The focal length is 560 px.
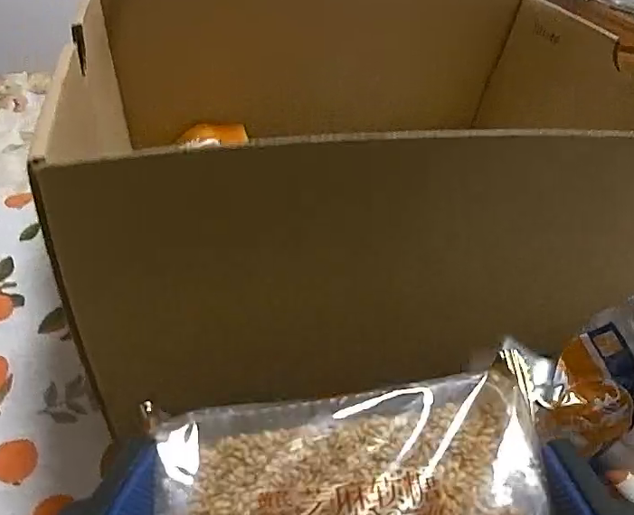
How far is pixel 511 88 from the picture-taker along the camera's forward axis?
38.9 centimetres

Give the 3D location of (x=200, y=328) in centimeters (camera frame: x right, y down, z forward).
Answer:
(-3.5, 2.1, 16.1)

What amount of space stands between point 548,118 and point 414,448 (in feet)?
1.03

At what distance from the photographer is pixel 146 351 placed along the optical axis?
0.527 ft

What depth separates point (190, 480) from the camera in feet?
0.35

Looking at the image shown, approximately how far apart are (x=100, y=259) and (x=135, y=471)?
5.7 centimetres

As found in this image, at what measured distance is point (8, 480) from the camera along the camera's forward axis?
0.18m

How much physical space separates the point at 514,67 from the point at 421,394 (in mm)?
338

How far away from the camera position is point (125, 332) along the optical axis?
0.15 meters

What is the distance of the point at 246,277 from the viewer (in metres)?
0.15

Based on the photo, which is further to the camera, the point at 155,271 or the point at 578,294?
the point at 578,294

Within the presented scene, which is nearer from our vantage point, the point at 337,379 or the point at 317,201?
the point at 317,201

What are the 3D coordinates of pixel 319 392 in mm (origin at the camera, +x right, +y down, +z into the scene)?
(1, 51, 205)

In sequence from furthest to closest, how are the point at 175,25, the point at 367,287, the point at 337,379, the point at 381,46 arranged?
the point at 381,46, the point at 175,25, the point at 337,379, the point at 367,287

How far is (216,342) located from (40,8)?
2024mm

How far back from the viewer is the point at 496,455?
0.11 meters

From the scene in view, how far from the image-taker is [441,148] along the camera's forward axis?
5.58 inches

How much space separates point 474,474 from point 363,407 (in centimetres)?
2.9

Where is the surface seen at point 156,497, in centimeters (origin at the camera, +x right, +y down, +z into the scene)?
(-3.4, 4.8, 10.3)

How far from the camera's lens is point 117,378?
0.16 meters

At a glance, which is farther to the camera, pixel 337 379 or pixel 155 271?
pixel 337 379

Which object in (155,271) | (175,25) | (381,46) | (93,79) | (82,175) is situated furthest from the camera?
(381,46)
